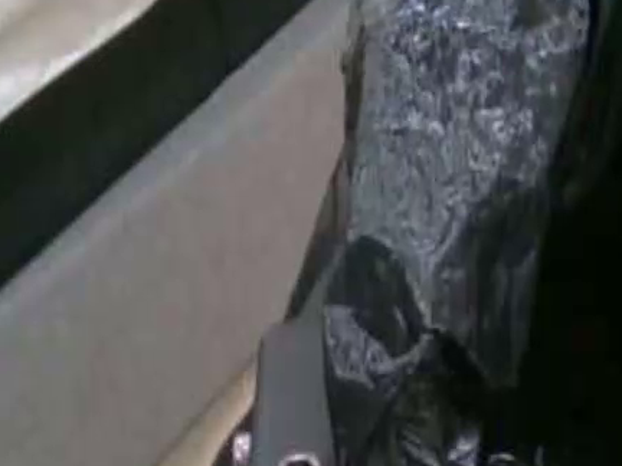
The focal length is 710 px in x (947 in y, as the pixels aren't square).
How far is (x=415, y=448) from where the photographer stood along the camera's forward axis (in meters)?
0.10

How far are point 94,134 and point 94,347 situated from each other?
0.11m

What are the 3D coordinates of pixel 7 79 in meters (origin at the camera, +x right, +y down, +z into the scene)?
(-0.169, -0.063, 0.394)

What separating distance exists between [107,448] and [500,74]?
476mm

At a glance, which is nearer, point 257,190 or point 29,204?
point 29,204

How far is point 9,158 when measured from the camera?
1.438 ft

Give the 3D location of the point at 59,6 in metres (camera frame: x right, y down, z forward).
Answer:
(-0.145, -0.097, 0.411)

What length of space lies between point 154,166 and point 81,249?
0.272 ft

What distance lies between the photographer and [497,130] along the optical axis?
4.22 inches

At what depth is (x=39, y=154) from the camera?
1.502 feet

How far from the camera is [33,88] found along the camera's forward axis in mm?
416

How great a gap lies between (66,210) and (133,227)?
0.05m

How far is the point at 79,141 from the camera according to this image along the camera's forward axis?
19.13 inches

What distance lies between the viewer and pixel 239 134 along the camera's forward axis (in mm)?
607

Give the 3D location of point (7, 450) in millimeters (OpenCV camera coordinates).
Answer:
(-202, 109, 458)

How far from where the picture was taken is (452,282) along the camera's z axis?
10.2 cm

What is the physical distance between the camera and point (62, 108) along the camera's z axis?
18.52 inches

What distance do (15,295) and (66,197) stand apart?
0.206 feet

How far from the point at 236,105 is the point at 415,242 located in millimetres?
516

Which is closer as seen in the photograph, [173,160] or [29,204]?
[29,204]
